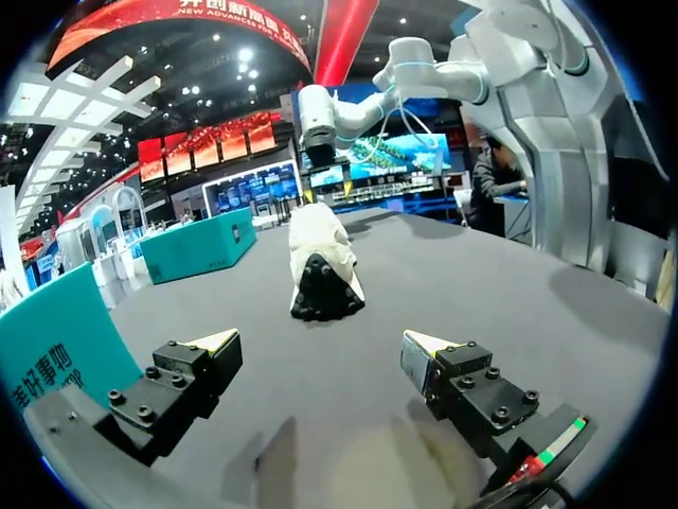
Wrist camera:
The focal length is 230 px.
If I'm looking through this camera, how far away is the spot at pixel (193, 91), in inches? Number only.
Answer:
148.6
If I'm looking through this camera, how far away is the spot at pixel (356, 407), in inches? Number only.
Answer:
5.1
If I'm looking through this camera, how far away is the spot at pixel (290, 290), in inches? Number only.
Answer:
13.9
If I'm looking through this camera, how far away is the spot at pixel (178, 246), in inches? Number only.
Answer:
20.2
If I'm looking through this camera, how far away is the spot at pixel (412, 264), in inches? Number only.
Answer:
14.0
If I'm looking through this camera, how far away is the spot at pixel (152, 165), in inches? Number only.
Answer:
186.6
